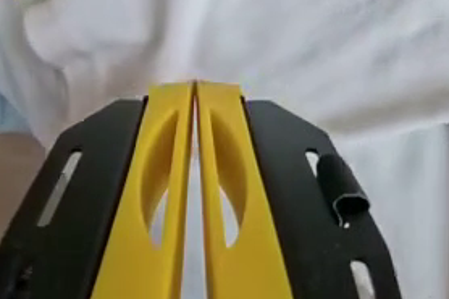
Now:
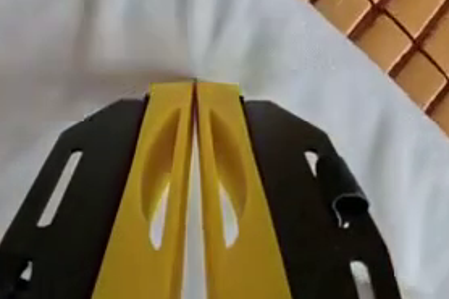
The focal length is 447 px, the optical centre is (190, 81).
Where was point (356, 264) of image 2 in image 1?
on the gripper
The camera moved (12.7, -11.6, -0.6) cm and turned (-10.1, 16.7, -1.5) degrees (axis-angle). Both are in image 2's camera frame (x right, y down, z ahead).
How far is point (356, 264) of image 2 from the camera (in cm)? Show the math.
Match in image 1: it moves with the camera, so can't triangulate
Depth by eye ~ 7.0 cm
